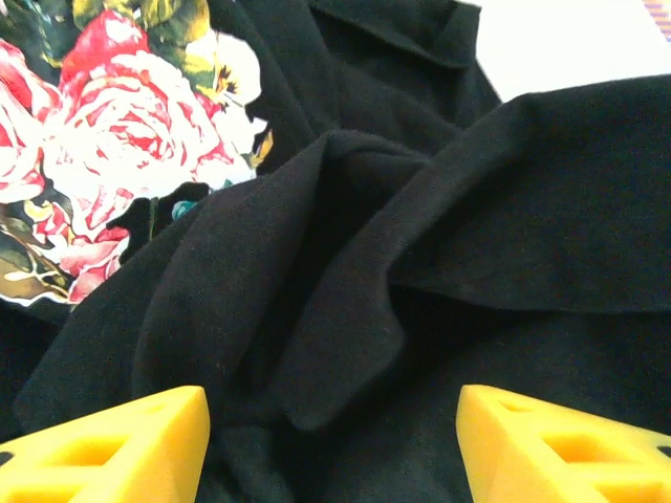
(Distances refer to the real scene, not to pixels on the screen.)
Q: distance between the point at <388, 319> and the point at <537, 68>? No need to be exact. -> 34 cm
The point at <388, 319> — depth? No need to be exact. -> 11 cm
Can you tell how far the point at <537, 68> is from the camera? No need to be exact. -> 35 cm
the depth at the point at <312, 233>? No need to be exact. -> 13 cm
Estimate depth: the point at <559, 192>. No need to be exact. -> 10 cm
